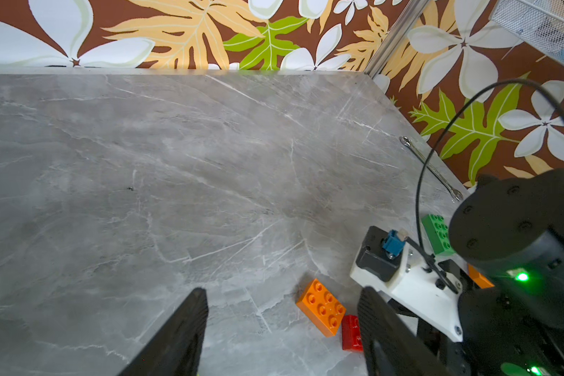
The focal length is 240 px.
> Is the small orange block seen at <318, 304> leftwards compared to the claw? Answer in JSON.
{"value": false}
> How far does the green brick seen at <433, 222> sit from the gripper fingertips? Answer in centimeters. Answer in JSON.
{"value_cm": 42.7}
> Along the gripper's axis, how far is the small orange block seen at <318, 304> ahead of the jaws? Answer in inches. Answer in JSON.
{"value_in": 4.5}
